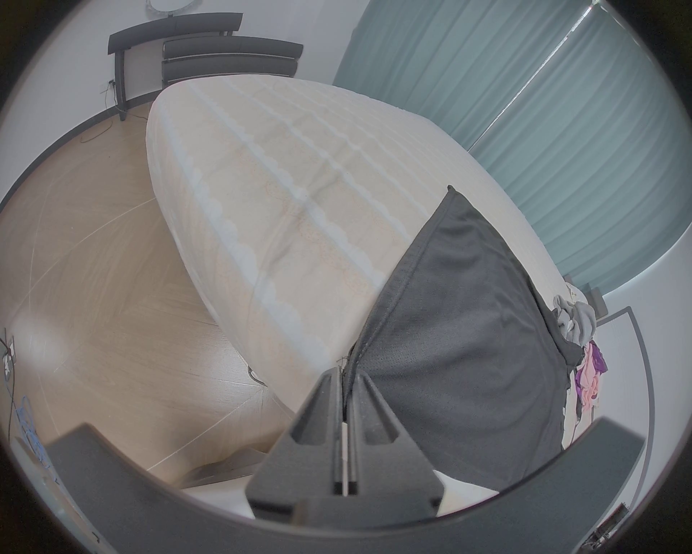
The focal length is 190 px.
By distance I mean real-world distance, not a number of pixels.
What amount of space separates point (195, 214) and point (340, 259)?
14.2cm

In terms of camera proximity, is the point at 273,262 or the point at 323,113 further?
the point at 323,113

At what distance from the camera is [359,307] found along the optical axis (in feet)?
0.454

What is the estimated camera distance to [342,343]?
4.81 inches

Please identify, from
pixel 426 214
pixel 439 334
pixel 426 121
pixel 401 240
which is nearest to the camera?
pixel 439 334

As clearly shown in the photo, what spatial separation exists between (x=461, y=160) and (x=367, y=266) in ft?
2.522

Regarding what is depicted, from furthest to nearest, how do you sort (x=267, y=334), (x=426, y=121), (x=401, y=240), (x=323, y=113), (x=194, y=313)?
(x=426, y=121) → (x=194, y=313) → (x=323, y=113) → (x=401, y=240) → (x=267, y=334)

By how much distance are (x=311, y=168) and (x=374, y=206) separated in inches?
3.32

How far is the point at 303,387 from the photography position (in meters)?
0.116

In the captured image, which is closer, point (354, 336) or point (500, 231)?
point (354, 336)

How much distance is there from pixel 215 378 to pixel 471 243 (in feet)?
2.069

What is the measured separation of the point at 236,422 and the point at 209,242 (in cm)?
48.7

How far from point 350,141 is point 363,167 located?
0.075m

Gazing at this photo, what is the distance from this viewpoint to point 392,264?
0.554 ft

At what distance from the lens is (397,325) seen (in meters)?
0.137

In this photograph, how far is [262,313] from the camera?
122 mm

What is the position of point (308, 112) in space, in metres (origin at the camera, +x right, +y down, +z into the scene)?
(-0.066, -0.301, 0.269)

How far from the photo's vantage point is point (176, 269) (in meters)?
0.453

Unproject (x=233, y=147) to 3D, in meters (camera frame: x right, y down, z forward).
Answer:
(-0.128, -0.149, 0.167)

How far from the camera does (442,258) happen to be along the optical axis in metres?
0.199

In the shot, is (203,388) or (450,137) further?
(450,137)

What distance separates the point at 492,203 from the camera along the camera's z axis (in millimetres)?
472

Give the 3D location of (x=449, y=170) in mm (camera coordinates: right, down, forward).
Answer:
(281, -284, 415)
